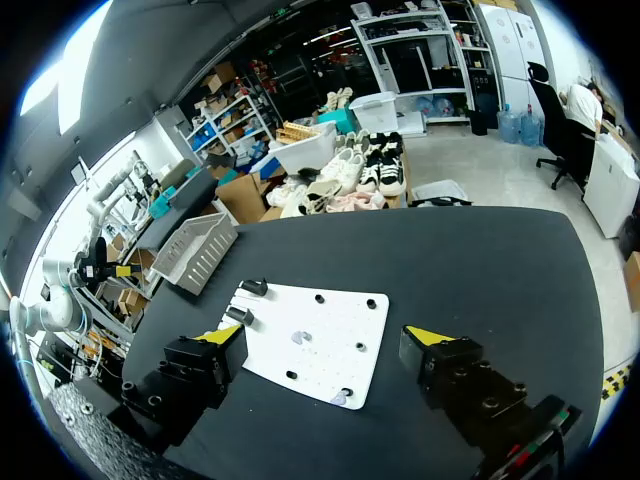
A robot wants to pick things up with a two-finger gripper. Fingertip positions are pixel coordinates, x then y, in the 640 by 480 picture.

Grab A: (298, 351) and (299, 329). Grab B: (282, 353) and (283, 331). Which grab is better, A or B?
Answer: A

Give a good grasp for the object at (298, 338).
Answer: [[303, 327], [303, 352]]

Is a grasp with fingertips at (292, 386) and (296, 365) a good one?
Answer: Yes

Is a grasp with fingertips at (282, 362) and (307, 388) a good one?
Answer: Yes

